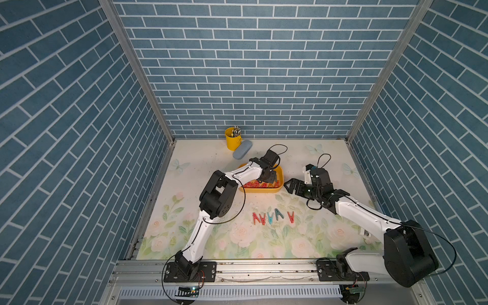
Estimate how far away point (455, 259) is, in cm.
42.0
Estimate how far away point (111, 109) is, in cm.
74.5
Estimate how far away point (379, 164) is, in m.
0.99
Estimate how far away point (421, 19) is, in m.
0.74
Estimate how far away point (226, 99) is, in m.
1.05
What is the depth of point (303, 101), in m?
1.05
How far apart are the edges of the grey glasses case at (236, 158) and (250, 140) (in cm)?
15.8
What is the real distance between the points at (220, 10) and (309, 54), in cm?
41.9
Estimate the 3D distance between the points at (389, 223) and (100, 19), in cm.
116.4
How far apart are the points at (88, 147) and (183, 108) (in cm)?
53.4
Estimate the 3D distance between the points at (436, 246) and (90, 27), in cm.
145.5
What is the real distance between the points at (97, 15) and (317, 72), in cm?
92.4
